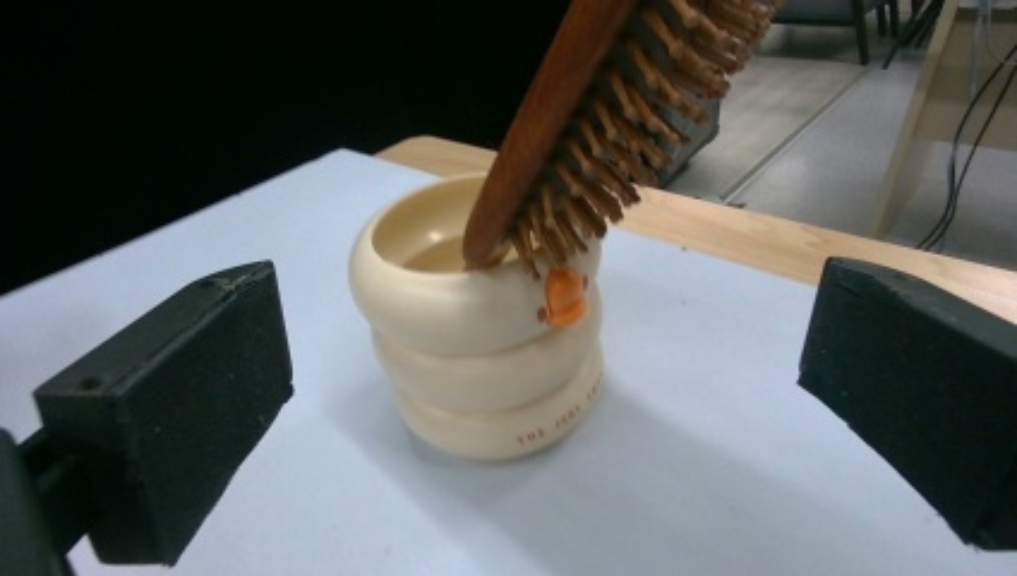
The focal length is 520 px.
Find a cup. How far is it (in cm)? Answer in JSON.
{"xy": [478, 349], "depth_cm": 19.1}
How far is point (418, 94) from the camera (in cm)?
136.8
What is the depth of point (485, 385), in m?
0.200
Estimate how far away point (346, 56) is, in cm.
119.8
